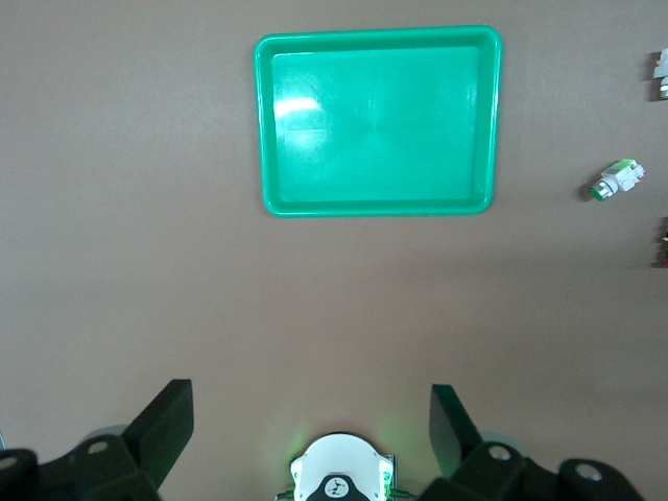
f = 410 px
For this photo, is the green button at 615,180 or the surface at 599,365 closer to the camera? the green button at 615,180
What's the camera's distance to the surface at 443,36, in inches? 21.3in
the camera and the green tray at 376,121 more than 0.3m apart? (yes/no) yes
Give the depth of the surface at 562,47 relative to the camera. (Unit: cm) 55.3cm
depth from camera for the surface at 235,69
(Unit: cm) 58.1cm
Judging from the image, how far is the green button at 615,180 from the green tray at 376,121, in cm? 34.6cm
